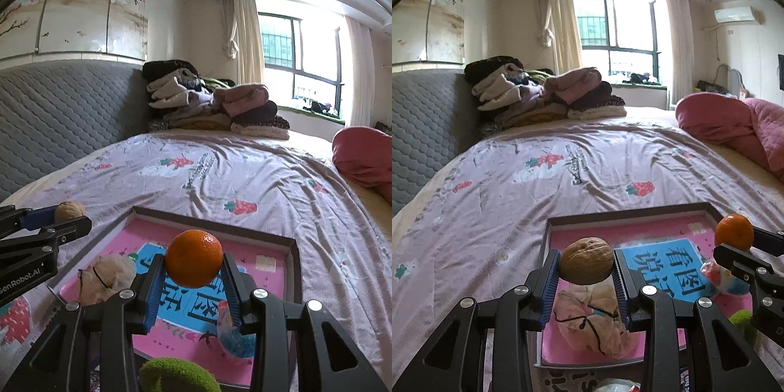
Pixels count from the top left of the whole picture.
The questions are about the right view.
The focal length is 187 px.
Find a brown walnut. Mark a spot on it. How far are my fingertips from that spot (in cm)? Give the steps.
Where the fingertips would meet: at (587, 255), depth ~ 13.1 cm
Brown walnut: at (585, 260), depth ~ 10.0 cm
Ahead = object depth - fingertip depth = 10.0 - 13.1 = -3.1 cm
Right of the fingertips ~ -0.1 cm
Down from the fingertips ~ -0.5 cm
Straight-line distance = sqrt(ahead**2 + right**2 + down**2) = sqrt((-3.1)**2 + (-0.1)**2 + (-0.5)**2) = 3.1 cm
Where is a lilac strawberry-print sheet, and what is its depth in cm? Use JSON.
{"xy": [530, 193], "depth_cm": 40.2}
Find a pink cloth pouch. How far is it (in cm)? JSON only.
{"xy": [595, 323], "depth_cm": 14.0}
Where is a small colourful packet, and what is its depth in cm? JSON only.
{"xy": [721, 279], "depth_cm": 16.8}
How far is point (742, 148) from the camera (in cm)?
56.3
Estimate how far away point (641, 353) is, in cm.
14.3
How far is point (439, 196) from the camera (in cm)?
41.7
